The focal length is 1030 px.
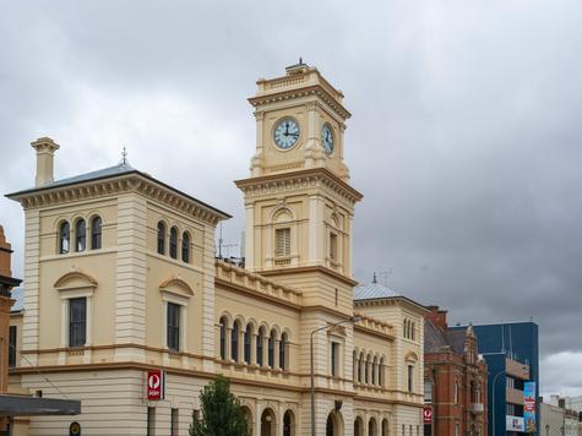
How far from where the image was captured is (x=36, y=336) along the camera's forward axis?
43.4 metres

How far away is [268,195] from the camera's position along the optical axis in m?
61.5

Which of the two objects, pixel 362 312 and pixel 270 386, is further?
pixel 362 312

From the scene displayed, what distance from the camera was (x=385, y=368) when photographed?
239ft

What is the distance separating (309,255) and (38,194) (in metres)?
19.6

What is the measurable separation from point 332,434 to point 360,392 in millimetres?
6029

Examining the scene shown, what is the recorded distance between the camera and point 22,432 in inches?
1645

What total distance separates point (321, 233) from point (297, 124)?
6.91 m

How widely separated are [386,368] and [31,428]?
3549 centimetres

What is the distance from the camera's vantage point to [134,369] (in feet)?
133

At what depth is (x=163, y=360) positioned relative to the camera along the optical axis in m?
42.5

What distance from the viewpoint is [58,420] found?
42.0m

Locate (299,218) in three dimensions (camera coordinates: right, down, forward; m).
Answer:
(0.50, 0.04, 60.31)

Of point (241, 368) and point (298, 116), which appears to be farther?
point (298, 116)

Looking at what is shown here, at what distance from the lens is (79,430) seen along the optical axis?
4110 cm

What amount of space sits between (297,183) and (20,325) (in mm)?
19326

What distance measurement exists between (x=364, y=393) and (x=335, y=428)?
6.73 metres

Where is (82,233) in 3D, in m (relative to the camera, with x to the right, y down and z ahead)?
(-8.75, 0.64, 43.34)

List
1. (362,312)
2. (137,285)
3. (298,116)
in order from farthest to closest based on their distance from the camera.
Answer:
(362,312), (298,116), (137,285)

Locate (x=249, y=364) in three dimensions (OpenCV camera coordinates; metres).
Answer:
(-2.07, 7.29, 51.28)

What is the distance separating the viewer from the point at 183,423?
143ft

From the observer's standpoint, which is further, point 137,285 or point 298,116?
point 298,116

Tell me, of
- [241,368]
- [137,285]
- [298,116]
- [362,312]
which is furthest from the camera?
[362,312]
